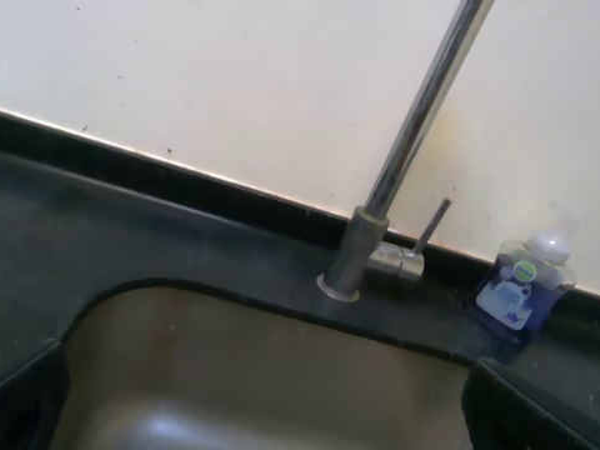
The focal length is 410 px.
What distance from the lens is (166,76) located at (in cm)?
42.7

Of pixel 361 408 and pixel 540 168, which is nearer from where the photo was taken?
pixel 361 408

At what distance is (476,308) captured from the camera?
0.478 m

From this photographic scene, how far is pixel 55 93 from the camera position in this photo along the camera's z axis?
42.9 centimetres

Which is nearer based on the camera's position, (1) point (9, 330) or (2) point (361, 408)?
(1) point (9, 330)

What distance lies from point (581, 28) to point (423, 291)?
311 millimetres

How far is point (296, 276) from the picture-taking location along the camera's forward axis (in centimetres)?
42.1

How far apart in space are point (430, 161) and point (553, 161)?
0.138 metres

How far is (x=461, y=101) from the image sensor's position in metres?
0.454

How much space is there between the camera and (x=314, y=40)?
42.0 centimetres

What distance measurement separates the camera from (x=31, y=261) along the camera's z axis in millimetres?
318

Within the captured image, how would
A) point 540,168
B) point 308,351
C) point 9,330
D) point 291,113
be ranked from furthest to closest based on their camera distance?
point 540,168 → point 291,113 → point 308,351 → point 9,330

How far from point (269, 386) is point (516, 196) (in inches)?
14.07

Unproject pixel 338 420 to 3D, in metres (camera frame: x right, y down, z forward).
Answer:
(0.038, 0.200, 0.419)

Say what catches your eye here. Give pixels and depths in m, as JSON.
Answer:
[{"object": "soap bottle", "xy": [524, 286], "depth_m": 0.444}, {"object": "faucet", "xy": [393, 163], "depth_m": 0.369}]

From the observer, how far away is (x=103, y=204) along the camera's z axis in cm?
42.0

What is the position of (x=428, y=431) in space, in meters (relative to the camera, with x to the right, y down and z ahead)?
(0.130, 0.212, 0.426)

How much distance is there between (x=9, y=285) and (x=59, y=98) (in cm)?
23.9
